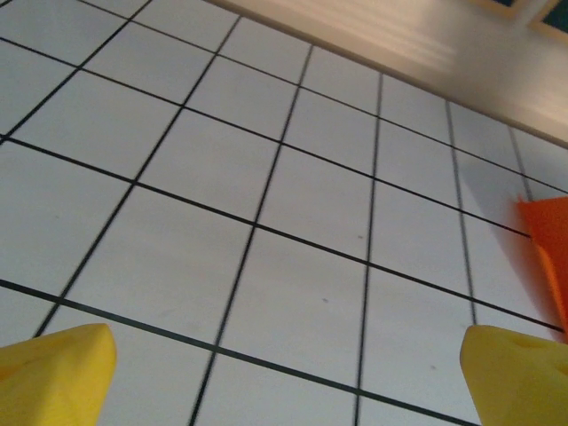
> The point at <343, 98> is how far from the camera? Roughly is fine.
Relative to the camera, the point at <343, 98> sits at a depth of 41 cm.
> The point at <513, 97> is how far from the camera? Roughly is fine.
Relative to the camera, the point at <513, 97> sits at a depth of 49 cm.
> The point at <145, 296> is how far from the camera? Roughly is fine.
Relative to the camera, the point at <145, 296> sits at a depth of 23 cm.
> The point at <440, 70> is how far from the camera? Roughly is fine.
Relative to the camera, the point at <440, 70> sits at a depth of 48 cm.
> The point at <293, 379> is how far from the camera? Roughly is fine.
Relative to the camera, the point at <293, 379> sits at a depth of 23 cm.
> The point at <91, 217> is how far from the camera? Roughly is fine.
Relative to the camera, the point at <91, 217> sits at a depth of 25 cm.
